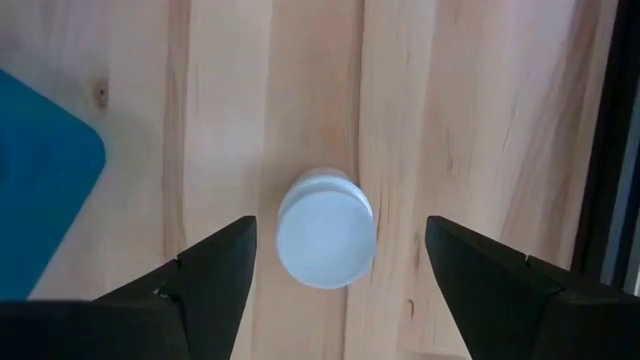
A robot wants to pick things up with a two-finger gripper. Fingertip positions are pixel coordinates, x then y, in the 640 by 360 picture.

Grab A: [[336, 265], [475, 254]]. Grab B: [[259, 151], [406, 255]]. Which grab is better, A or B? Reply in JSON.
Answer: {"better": "B", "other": "finger_hits_object"}

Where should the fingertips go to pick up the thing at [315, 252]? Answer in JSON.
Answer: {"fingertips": [[260, 223], [389, 217]]}

